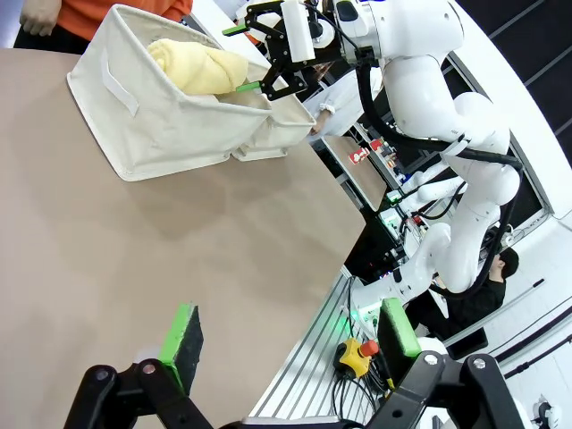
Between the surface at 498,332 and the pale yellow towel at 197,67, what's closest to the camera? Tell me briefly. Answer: Should be the pale yellow towel at 197,67.
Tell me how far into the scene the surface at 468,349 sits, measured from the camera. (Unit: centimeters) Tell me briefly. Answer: Estimated at 218.2 cm.
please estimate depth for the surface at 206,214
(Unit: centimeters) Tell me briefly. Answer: Maybe 47.1 cm.
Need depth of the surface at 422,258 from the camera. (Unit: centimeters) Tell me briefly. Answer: About 92.0 cm.
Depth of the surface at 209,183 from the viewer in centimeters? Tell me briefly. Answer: It's about 52.3 cm away.
